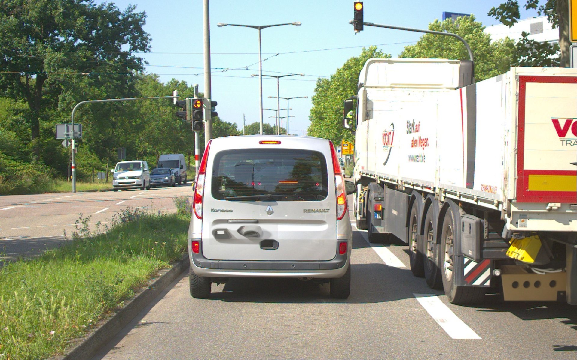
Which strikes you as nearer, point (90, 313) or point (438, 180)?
point (90, 313)

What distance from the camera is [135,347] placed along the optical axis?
8.39 metres

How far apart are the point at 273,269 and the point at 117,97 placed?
65.9m

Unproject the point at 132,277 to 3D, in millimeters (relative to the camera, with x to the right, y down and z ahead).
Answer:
(-1612, 1048, 10747)

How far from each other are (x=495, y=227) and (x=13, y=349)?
457 centimetres

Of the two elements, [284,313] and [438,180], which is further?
[438,180]

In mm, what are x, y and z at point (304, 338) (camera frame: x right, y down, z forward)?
(159, 1407, 9001)

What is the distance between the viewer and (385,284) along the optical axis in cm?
1281

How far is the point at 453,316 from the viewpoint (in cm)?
1012

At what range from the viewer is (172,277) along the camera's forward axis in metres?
12.2

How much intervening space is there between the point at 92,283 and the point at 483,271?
3848mm

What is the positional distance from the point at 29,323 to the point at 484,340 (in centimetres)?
374

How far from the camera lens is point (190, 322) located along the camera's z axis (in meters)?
9.71

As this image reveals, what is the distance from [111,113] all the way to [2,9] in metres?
12.2

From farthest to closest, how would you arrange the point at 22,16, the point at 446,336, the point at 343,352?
the point at 22,16, the point at 446,336, the point at 343,352

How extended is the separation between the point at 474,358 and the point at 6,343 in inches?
137

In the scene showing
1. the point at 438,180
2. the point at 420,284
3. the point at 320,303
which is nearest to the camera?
the point at 320,303

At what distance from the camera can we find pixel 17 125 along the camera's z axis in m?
77.6

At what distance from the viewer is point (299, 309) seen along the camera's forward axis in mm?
10612

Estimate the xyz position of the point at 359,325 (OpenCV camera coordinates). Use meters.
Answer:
(0.68, 1.38, 9.61)

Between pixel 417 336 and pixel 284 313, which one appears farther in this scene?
pixel 284 313

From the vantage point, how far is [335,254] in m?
10.7

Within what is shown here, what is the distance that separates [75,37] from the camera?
243ft
